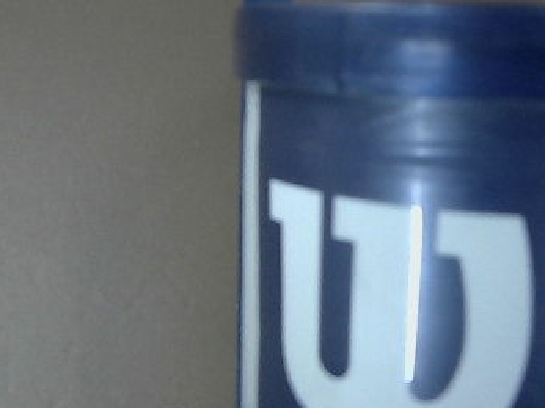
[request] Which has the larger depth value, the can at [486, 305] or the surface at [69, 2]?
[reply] the surface at [69, 2]
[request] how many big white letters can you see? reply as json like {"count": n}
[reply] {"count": 1}
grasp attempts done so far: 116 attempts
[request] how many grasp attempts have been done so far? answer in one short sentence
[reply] 116 grasp attempts have been done so far.
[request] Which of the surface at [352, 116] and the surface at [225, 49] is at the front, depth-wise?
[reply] the surface at [352, 116]
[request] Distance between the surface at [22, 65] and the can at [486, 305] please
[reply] 11 centimeters
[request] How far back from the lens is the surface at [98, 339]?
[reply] 17 centimeters
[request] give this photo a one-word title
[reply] container
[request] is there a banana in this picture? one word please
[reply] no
